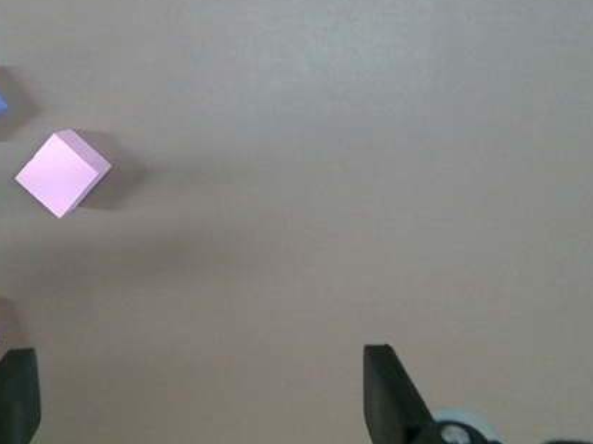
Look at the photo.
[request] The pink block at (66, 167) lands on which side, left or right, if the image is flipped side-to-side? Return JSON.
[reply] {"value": "right"}
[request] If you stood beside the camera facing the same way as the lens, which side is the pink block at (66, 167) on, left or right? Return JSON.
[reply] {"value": "left"}
